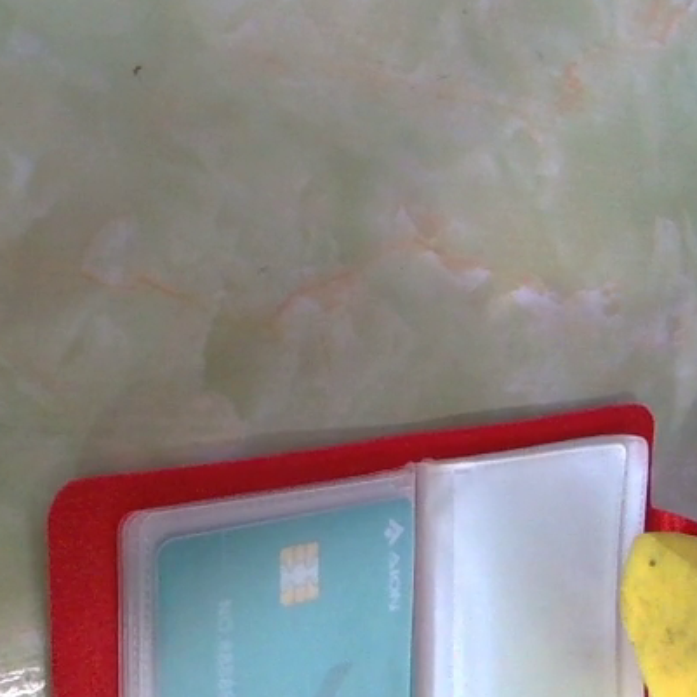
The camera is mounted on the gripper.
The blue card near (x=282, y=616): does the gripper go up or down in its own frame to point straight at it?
down

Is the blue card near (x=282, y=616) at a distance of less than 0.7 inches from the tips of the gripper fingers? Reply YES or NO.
NO

